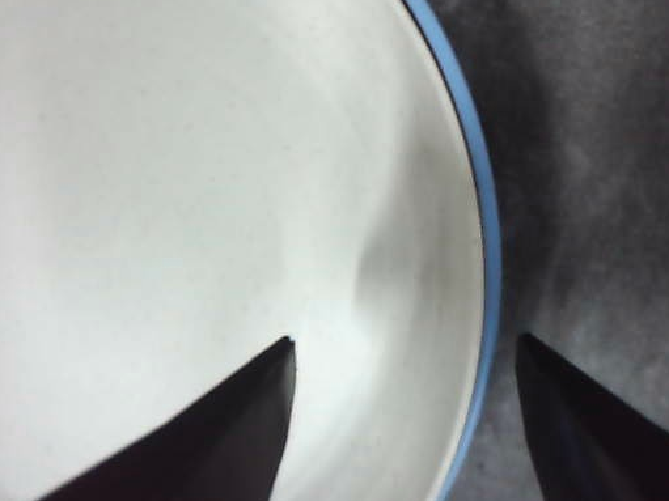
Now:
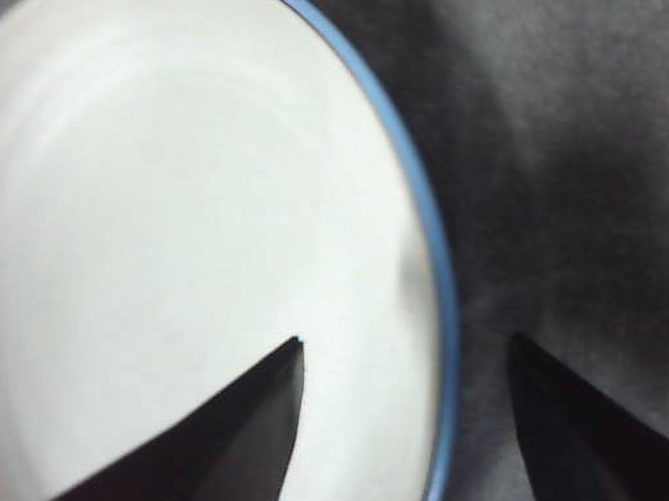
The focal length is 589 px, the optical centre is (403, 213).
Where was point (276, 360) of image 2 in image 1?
on the gripper
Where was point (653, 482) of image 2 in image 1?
on the gripper
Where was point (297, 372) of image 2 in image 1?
on the gripper
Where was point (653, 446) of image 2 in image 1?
on the gripper
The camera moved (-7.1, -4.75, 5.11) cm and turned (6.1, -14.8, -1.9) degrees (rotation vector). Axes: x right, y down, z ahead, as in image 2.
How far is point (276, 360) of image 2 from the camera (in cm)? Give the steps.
In image 1: it moves with the camera, so can't triangulate
Estimated depth ≈ 10.9 cm
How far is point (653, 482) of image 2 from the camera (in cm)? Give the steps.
In image 1: it moves with the camera, so can't triangulate
Estimated depth ≈ 7.2 cm
